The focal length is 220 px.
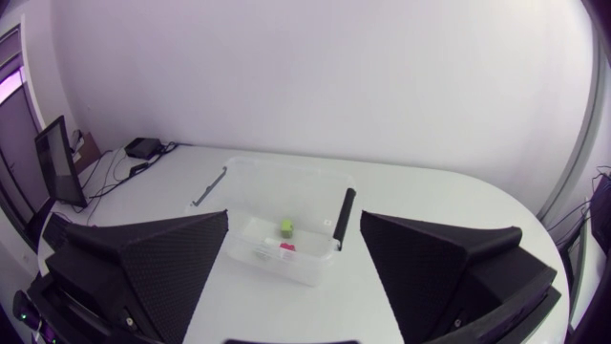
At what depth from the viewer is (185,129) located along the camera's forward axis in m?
0.88

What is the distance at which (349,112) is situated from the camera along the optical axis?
24.16 inches

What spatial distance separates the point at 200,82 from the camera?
0.70 meters

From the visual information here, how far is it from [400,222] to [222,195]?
17.52 inches

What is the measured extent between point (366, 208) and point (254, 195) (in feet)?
0.95

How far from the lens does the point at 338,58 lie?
20.60 inches

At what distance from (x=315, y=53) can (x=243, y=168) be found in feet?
1.16

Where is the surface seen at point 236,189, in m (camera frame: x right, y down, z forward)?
(-0.144, 0.068, 0.500)

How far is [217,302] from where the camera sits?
368 millimetres

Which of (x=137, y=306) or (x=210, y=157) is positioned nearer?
(x=137, y=306)

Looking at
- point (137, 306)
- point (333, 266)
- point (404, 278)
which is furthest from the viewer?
point (333, 266)

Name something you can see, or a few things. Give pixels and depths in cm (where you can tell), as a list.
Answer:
- pink-red brick (284, 246)
- container (286, 167): 43.8 cm

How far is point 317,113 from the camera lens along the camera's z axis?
64.9 centimetres

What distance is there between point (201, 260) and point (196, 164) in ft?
2.65

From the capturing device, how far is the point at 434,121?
53.8cm

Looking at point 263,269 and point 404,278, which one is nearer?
point 404,278

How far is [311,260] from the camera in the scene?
0.27 metres

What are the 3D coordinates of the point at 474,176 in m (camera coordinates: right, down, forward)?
(0.638, 0.055, 0.590)
